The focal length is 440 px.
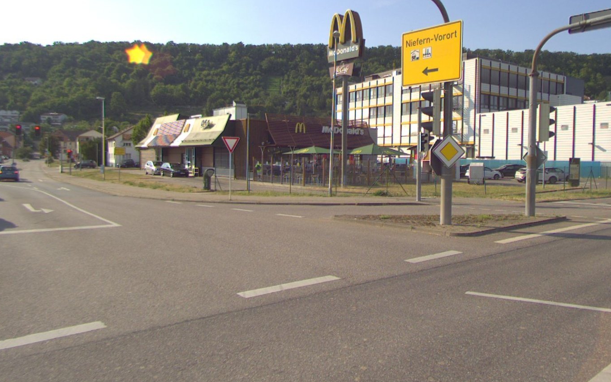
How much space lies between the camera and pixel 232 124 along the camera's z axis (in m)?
40.9

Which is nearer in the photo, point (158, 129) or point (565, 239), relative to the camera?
point (565, 239)

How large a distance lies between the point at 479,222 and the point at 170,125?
4642 cm

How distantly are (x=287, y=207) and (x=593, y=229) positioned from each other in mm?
11074

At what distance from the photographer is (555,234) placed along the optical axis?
392 inches

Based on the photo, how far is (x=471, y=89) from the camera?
232 ft

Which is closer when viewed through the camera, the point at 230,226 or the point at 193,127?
the point at 230,226

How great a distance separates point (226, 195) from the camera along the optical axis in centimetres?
2341

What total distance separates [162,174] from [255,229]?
130ft

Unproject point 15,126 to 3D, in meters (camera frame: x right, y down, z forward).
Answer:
(-37.35, -8.13, 59.00)

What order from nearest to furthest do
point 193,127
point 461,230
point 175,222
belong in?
point 461,230, point 175,222, point 193,127

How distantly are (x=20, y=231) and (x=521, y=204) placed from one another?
1765cm

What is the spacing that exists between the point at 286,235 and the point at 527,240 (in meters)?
5.18

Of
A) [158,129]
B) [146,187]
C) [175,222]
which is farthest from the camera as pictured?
[158,129]

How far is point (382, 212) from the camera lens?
15.5 m

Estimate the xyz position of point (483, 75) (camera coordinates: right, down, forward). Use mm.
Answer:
(28897, -18153, 70204)

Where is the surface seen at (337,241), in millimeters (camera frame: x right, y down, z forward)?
(665, 996, 9242)

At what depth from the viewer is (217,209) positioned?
17.3 m

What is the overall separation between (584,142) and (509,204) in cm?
4646

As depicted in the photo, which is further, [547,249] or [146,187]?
[146,187]

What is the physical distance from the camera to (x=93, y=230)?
450 inches

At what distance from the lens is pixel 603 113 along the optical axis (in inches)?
2110

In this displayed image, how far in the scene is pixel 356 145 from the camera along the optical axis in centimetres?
4487
